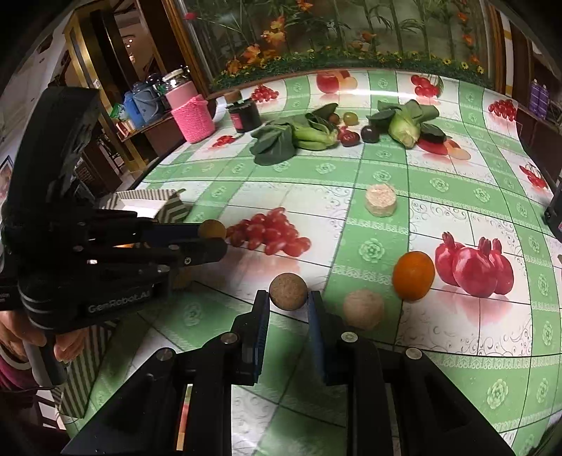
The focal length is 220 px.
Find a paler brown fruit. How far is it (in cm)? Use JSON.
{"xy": [288, 292], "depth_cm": 11.7}
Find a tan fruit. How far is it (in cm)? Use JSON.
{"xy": [364, 309], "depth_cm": 11.9}
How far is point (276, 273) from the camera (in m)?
0.17
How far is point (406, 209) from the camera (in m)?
0.18
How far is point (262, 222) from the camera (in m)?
0.21
